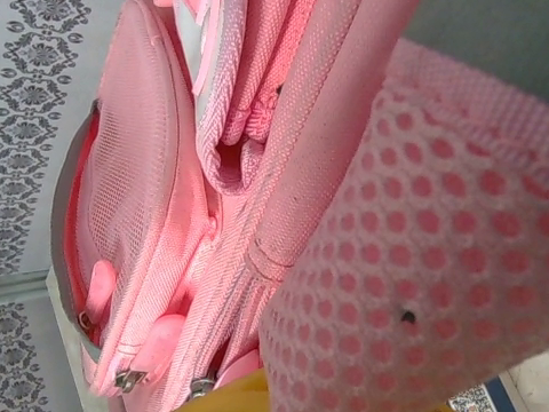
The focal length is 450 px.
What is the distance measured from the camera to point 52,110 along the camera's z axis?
0.575 m

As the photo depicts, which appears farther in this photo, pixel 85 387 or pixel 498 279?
pixel 85 387

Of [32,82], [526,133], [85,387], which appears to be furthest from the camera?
[85,387]

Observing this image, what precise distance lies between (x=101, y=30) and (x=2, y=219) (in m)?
0.365

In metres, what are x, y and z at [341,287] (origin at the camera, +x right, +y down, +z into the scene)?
(0.008, 0.010, 0.054)

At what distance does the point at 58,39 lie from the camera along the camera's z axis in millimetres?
499

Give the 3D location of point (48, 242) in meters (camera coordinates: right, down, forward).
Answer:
(-0.391, 0.063, 0.807)

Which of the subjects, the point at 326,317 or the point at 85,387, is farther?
the point at 85,387

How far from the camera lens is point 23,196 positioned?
68.2cm

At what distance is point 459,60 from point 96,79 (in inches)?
22.77

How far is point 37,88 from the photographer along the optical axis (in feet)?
1.772

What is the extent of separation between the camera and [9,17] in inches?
18.10

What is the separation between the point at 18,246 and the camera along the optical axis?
783 mm

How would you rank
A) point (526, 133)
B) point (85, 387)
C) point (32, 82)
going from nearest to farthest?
point (526, 133), point (32, 82), point (85, 387)

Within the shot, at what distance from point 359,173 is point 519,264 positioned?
2.1cm

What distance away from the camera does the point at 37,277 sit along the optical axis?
0.867m

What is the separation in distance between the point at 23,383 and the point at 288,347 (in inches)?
34.66

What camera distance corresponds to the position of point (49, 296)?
830mm

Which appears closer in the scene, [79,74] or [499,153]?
[499,153]

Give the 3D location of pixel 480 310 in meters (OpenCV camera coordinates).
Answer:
(0.022, 0.011, 0.046)

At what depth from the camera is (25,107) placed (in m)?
0.555

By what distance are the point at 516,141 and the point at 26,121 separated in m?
0.630
